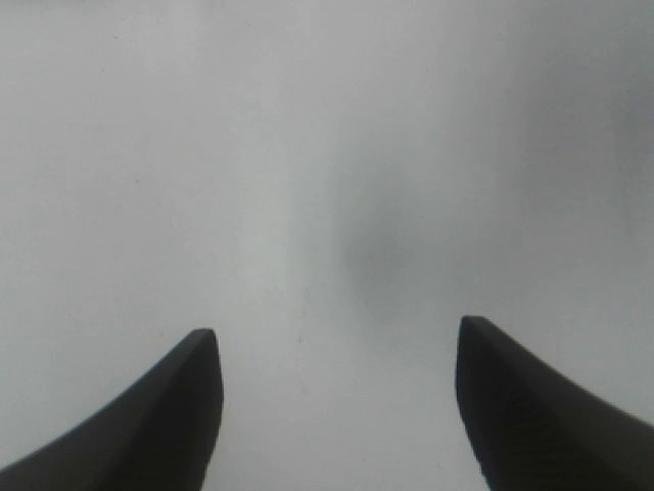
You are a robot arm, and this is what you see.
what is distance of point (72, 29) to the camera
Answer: 21.5 centimetres.
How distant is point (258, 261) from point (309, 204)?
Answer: 3.2 centimetres.
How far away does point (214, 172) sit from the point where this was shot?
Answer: 21.1 centimetres.
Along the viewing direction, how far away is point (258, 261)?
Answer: 21.1 centimetres.
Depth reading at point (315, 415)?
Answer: 21.3 centimetres.
